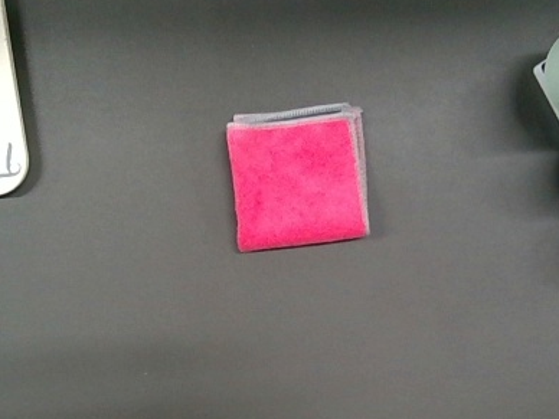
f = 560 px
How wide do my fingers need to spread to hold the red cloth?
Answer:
Roughly 11.8cm.
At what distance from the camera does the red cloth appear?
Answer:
Roughly 50.4cm.
